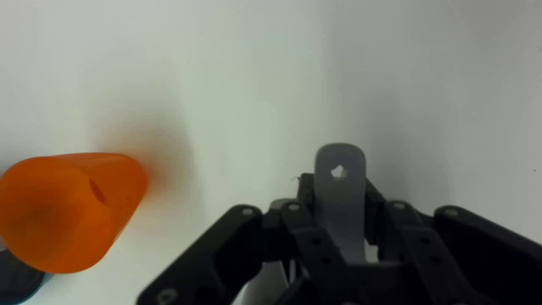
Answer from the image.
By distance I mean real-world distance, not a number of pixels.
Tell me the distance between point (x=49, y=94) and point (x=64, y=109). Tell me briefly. approx 1.7cm
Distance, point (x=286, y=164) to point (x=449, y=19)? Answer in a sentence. I get 16.9cm.
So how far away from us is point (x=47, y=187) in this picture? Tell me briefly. Looks like 23.4cm.
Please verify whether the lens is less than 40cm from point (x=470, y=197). yes
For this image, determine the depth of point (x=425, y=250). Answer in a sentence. It's roughly 9.4cm from the lens.
